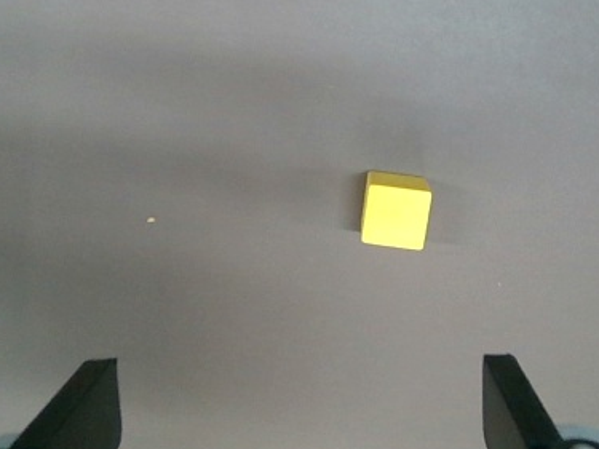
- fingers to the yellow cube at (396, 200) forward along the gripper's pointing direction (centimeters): 32
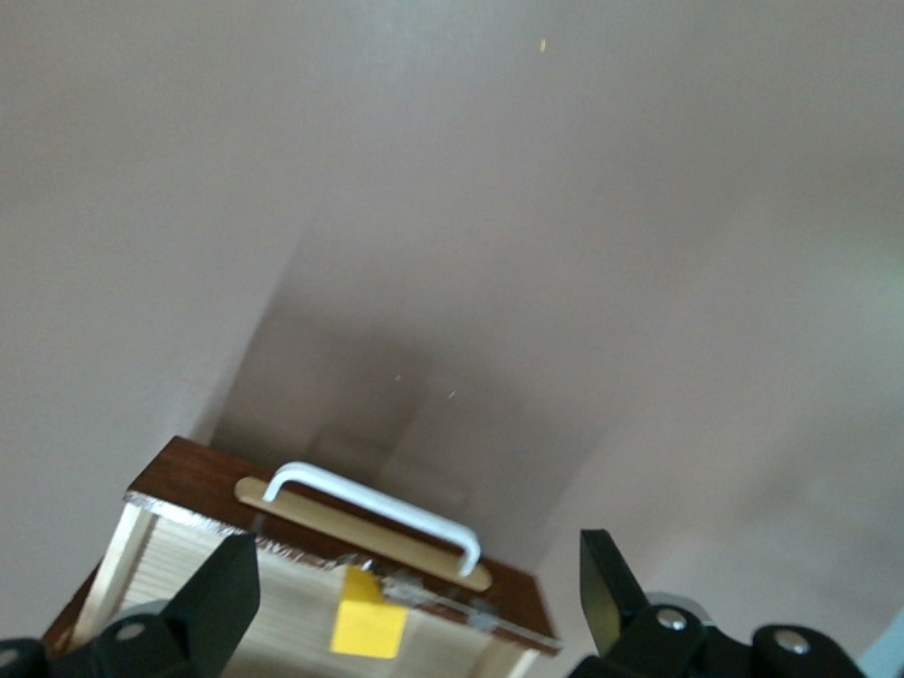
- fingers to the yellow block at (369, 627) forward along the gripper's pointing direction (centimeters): 22
